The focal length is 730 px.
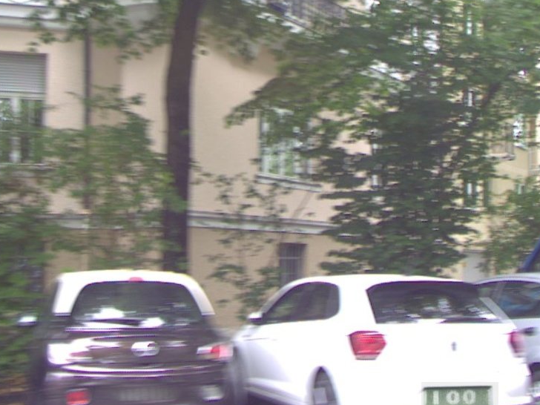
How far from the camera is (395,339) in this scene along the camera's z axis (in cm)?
570

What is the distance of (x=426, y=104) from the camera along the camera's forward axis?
422 inches

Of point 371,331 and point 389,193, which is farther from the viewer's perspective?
point 389,193

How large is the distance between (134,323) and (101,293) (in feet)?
1.16

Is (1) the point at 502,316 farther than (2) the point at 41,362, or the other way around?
(1) the point at 502,316

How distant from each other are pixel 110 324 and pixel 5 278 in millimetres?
4409

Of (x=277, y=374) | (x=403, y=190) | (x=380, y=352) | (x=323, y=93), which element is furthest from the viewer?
(x=323, y=93)

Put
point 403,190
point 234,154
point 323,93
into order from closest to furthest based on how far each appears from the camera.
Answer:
point 403,190
point 323,93
point 234,154

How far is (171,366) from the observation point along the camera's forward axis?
5618mm

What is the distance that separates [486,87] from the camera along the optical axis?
11.0m

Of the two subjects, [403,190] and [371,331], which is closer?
[371,331]

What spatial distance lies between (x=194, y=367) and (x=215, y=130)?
10.2m

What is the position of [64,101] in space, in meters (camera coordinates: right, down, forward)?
(-4.38, -2.07, 15.41)

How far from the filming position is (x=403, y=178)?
11225 millimetres

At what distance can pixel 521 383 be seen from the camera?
20.7 feet

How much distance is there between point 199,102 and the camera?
49.6 ft

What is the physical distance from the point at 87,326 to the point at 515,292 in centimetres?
332

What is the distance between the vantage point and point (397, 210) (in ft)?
37.0

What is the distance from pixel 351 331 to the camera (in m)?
5.75

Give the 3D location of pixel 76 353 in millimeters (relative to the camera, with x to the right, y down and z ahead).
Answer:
(-1496, 1113, 5459)

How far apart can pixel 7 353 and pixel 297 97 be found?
5.88 meters

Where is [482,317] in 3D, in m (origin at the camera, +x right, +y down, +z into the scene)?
(1.70, 0.90, 6.03)

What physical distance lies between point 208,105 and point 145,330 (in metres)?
10.2
